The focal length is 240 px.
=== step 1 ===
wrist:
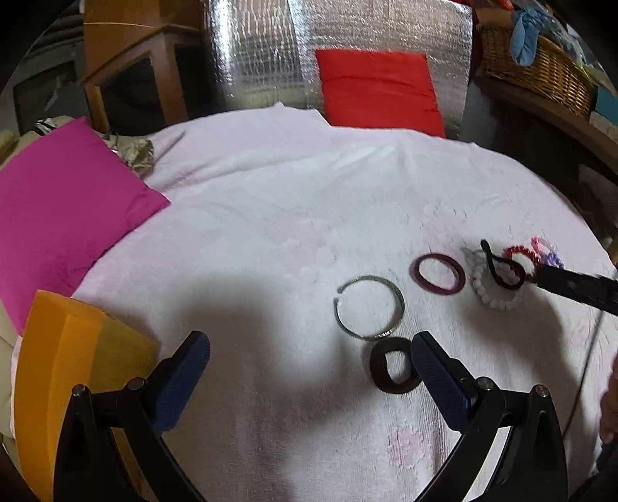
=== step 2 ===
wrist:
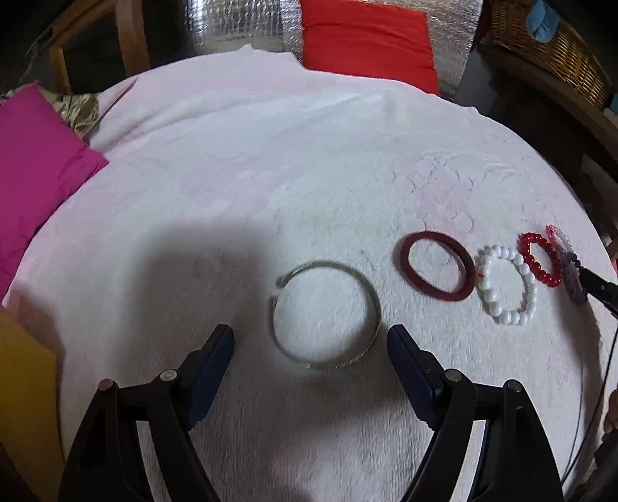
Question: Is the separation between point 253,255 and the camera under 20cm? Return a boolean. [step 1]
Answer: false

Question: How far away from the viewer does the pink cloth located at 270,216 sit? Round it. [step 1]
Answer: 29cm

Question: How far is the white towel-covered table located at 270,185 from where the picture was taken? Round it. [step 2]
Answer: 17cm

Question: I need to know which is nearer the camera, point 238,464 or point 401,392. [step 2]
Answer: point 238,464

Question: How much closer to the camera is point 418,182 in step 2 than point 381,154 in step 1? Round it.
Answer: 23cm

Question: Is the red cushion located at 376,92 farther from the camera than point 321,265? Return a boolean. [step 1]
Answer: true

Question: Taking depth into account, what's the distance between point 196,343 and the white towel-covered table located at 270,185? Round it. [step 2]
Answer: 12cm

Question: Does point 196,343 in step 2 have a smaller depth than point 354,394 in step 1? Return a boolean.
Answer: true

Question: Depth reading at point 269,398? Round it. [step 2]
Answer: 10cm

